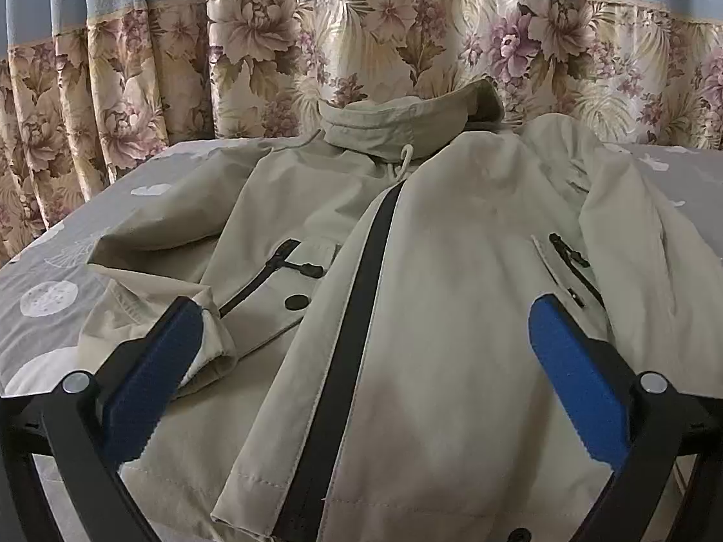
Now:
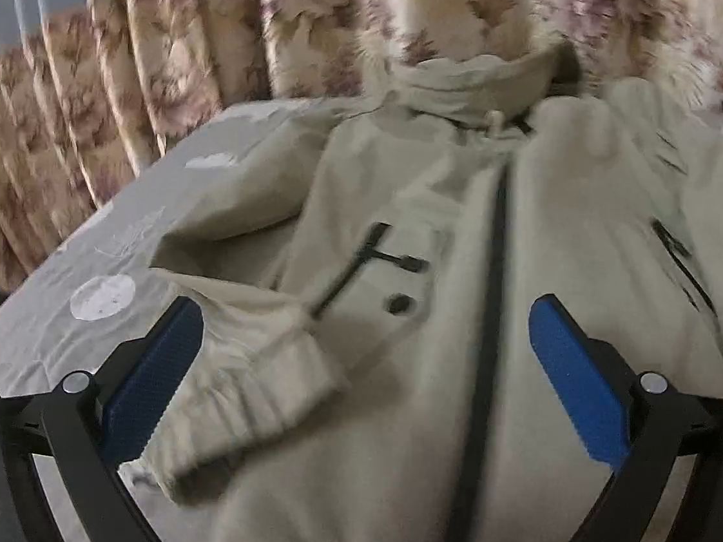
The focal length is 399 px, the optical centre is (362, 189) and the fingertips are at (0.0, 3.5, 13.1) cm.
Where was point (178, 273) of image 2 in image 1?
[109, 267]
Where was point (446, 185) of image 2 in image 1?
[350, 208]
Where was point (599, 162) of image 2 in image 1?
[499, 185]
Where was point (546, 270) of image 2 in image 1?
[406, 268]
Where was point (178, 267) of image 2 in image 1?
[111, 264]
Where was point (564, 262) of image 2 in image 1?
[426, 262]
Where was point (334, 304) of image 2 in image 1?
[241, 303]
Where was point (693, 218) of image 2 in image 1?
[587, 230]
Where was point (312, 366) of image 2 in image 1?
[208, 339]
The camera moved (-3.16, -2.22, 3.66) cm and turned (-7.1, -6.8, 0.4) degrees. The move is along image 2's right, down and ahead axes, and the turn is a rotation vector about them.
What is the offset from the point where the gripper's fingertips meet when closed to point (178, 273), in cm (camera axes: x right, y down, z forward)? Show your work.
In image 1: (109, 267)
Lens distortion: too large to triangulate
Depth by eye ≈ 20.3 cm
Right of the camera ≈ -10.3 cm
Down from the camera ≈ 4.7 cm
Offset = (right, down, depth) − fingertips = (-10.3, 4.7, 20.3) − (0.0, 3.5, 13.1) = (-10.3, 1.2, 7.2) cm
Would the fingertips close on that exact spot? no
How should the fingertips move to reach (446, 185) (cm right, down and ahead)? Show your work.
In image 1: (350, 208)
Lens distortion: small
Corrected for the turn = (350, 208) rotated by (7.1, 6.8, -0.4) degrees = (397, 158)
Disparity in x = 397 − 446 = -49 px
Pixels from centre = 397 − 362 = 35 px
Depth = (focal length × move right − pixels from centre × move ahead) ÷ disparity = (399 × (-3.16) − 35 × 3.66) ÷ (-49) = (-1260.84 − 128.1) ÷ (-49) = -1388.94 ÷ (-49) = 28.3 cm
Right of the camera = (x − centre x) × depth ÷ focal length = (446 − 362) × 28.3 ÷ 399 = 6.0 cm
Down from the camera = (y − centre y) × depth ÷ focal length = (185 − 189) × 28.3 ÷ 399 = -0.3 cm
Offset = (right, down, depth) − fingertips = (6.0, -0.3, 28.3) − (0.0, 3.5, 13.1) = (6.0, -3.8, 15.2) cm
Would the fingertips close on that exact spot? no
